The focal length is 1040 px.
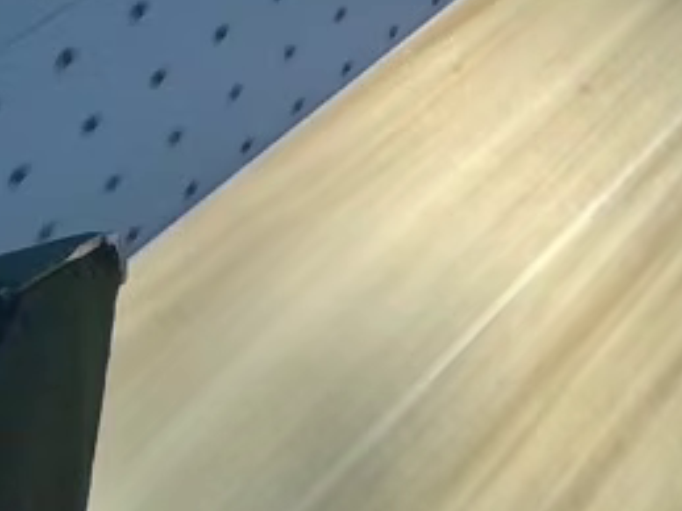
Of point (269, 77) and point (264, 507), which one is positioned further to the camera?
point (269, 77)

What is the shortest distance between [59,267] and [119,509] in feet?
0.63

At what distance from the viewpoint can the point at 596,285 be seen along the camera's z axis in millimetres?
302

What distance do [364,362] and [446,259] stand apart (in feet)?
0.14

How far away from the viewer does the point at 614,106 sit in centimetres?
34.5

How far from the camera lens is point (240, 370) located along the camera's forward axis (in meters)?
0.29

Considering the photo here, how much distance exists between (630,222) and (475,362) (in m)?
0.07

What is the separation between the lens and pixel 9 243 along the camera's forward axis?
0.926 feet

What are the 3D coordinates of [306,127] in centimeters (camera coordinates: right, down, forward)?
(-1.2, -4.3, 34.7)

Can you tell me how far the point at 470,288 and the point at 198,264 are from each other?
0.08 m

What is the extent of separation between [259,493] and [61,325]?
188 mm

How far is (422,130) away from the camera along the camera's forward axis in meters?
0.34

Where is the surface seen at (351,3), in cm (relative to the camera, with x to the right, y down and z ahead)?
(0.3, -8.3, 33.9)

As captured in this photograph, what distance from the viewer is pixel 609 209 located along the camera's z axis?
12.56 inches

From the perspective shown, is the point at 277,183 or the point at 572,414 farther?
the point at 277,183

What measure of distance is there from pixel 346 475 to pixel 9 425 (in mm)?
201

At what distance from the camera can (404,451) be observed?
0.27 m

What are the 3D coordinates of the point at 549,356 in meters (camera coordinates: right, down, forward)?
(0.057, 0.028, 0.288)

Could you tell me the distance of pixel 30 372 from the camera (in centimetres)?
8.2

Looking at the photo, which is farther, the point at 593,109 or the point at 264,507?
the point at 593,109

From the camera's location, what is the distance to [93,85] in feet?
0.90
